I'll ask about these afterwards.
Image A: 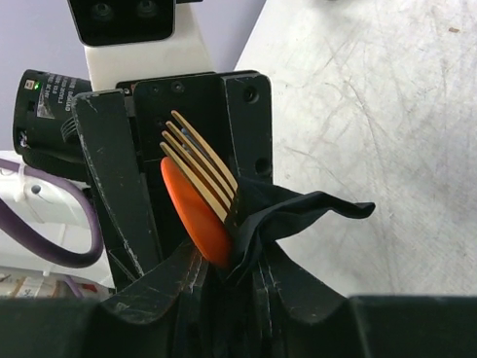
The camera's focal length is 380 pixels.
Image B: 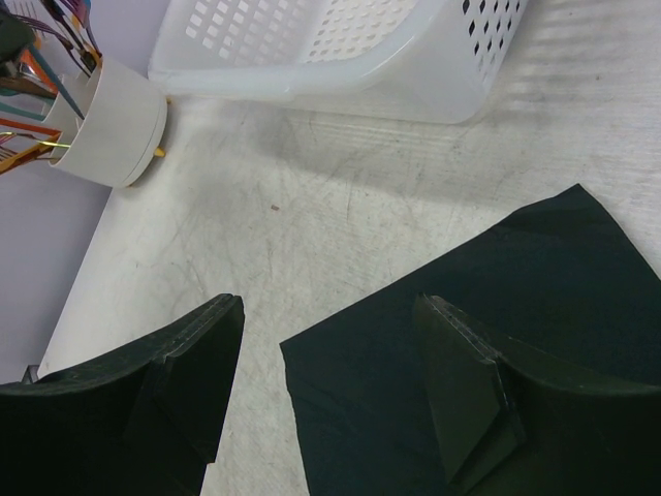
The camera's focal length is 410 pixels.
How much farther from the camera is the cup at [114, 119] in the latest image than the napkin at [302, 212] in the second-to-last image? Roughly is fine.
33 centimetres

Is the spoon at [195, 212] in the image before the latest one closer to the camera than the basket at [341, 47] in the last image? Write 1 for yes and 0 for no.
1

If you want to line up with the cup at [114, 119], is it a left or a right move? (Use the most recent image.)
Left

